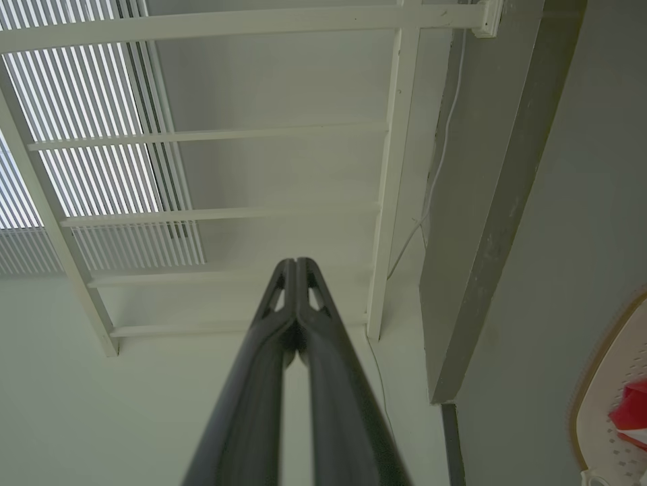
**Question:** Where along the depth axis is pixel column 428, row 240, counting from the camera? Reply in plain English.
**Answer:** In this image, the depth of pixel column 428, row 240 is roughly 103.0 cm.

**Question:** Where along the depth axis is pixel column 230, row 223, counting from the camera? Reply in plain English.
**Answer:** In this image, the depth of pixel column 230, row 223 is roughly 103.6 cm.

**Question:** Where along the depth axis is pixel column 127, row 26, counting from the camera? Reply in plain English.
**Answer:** In this image, the depth of pixel column 127, row 26 is roughly 57.8 cm.

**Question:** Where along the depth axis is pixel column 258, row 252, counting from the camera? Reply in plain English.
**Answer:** In this image, the depth of pixel column 258, row 252 is roughly 110.0 cm.

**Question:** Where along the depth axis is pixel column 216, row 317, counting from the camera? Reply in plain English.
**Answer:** In this image, the depth of pixel column 216, row 317 is roughly 101.7 cm.

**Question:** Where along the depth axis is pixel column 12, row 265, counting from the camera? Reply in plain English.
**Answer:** In this image, the depth of pixel column 12, row 265 is roughly 104.6 cm.

